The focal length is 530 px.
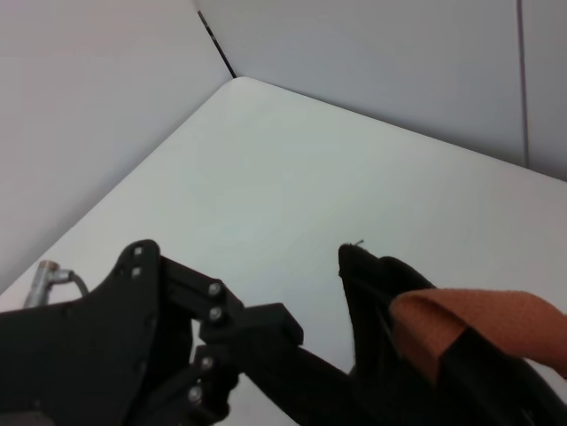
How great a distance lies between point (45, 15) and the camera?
0.539 m

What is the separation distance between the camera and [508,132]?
0.463m

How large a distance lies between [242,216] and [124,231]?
0.153 meters

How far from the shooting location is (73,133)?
2.004 ft

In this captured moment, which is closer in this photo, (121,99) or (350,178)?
(350,178)

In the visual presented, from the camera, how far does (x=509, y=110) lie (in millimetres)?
439

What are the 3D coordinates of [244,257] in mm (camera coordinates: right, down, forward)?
(-43, 41, 511)

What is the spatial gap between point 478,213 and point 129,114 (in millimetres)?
426

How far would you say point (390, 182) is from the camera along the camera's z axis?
50.6 centimetres

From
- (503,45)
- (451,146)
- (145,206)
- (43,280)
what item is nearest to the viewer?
(43,280)

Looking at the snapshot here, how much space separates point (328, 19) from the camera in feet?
1.648

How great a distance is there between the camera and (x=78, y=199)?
2.125ft

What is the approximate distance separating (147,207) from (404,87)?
31.6cm

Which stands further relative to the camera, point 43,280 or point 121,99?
point 121,99

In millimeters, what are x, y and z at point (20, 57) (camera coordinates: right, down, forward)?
(-267, -156, 538)

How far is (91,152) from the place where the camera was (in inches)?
25.07

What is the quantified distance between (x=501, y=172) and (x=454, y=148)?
53 millimetres

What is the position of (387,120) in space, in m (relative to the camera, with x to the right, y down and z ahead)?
(0.105, -0.100, 0.573)

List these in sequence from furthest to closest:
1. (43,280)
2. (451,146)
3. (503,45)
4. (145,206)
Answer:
(145,206) → (451,146) → (503,45) → (43,280)

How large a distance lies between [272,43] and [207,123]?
136mm

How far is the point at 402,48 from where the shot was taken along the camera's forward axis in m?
0.464

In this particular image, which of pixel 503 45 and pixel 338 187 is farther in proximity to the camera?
pixel 338 187

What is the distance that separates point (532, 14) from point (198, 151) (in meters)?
0.406
